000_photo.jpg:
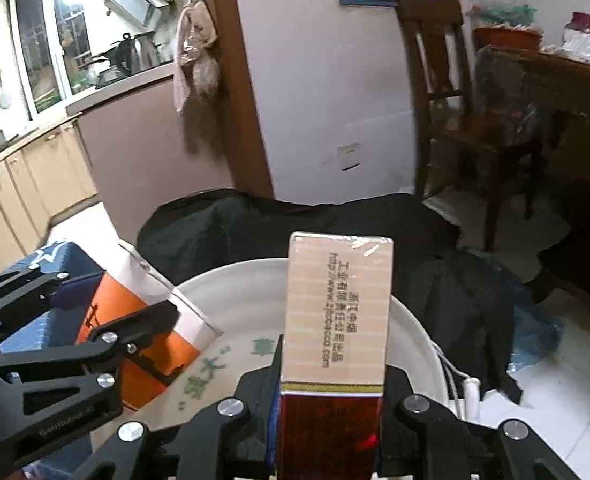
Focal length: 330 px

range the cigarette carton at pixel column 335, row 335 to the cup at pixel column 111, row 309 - 13.1 cm
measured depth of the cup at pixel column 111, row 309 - 14.7 cm
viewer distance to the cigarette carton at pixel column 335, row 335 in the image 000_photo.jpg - 6.8 cm
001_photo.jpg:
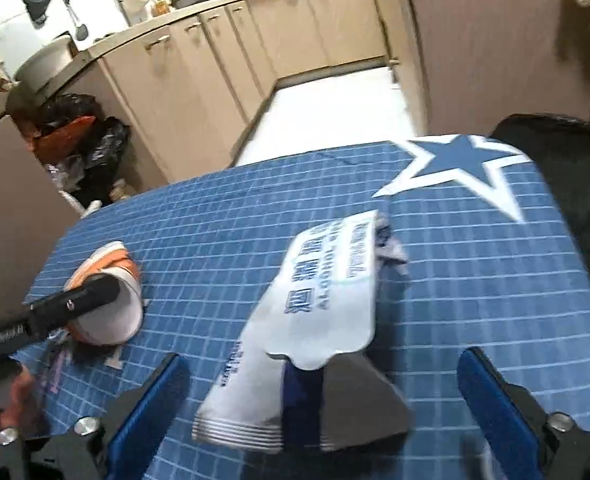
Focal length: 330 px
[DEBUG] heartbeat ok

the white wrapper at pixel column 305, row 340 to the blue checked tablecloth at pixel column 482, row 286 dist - 10.0 cm
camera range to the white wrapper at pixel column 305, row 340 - 11.0 cm
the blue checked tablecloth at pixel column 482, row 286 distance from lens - 14.6 cm
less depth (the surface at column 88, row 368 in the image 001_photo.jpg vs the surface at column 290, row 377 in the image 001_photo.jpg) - the surface at column 290, row 377 in the image 001_photo.jpg
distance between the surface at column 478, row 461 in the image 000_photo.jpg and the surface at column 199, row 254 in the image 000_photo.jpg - 84.1 cm
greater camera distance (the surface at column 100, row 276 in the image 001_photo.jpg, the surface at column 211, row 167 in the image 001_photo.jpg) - the surface at column 211, row 167 in the image 001_photo.jpg
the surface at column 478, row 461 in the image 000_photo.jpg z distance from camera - 5.6 cm
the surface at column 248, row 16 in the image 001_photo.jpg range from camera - 174.0 cm
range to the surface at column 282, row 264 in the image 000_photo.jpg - 27.4 cm
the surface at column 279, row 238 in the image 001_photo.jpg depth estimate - 22.4 cm
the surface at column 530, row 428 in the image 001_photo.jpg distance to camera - 5.4 cm
